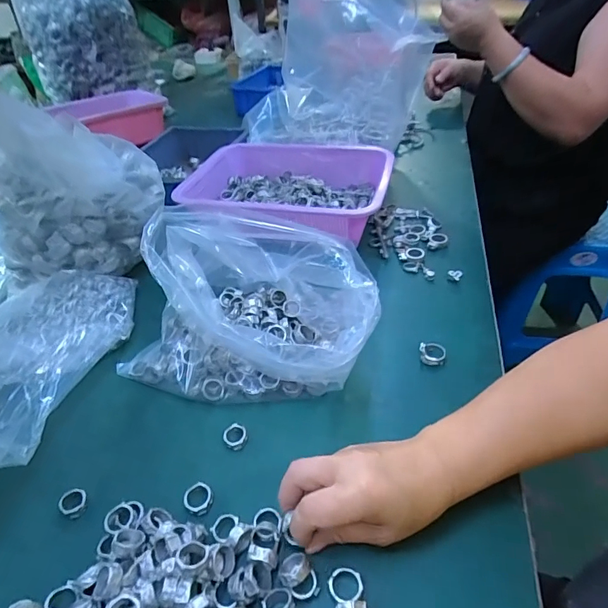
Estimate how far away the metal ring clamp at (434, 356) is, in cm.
44.1
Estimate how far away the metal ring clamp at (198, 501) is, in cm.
34.2
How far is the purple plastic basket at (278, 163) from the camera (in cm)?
67.1
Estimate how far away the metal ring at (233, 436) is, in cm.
38.8
